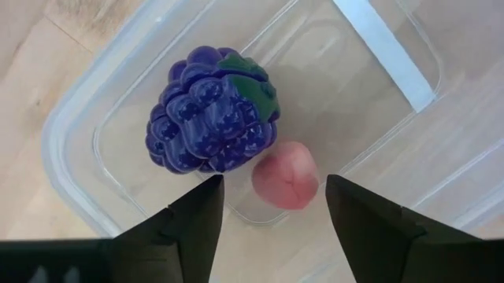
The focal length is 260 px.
* **Aim at the purple berry image vertical direction:** Up.
* **distance camera to the pink fruit:** 11.2cm.
* **the tupperware forward offset from the gripper tips along the approach axis:** 3.5cm.
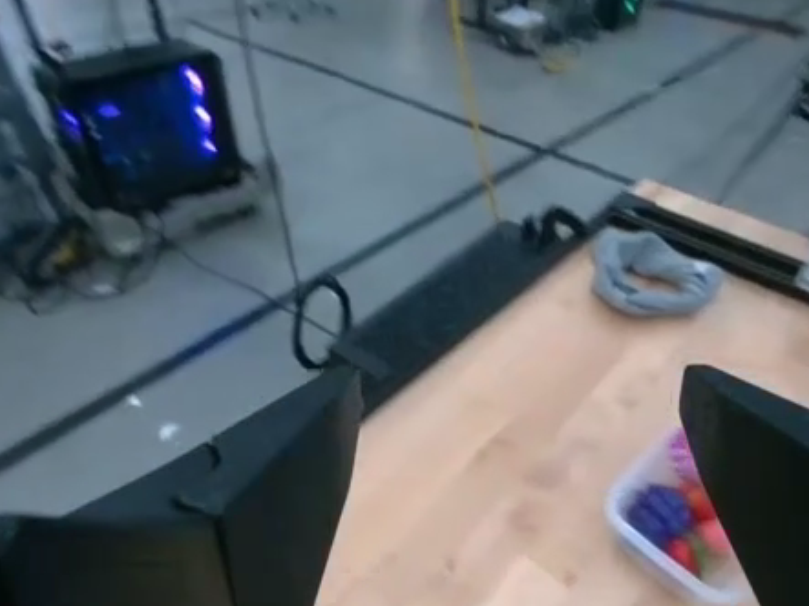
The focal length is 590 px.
* **Aim at the tub at column 665, row 519 image vertical direction:** Down.
* **distance camera to the tub at column 665, row 519:** 49.0cm.
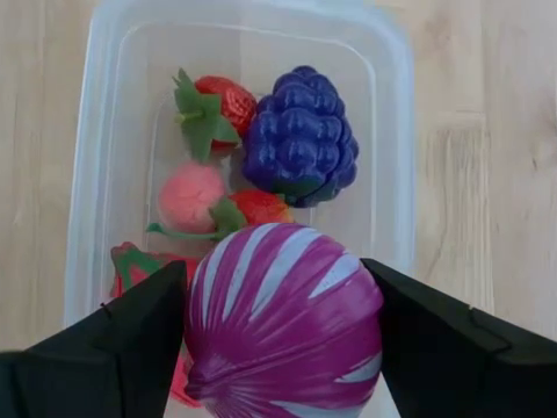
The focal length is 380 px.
* **distance camera to the purple white-striped fruit at column 282, row 319:** 7.9cm.
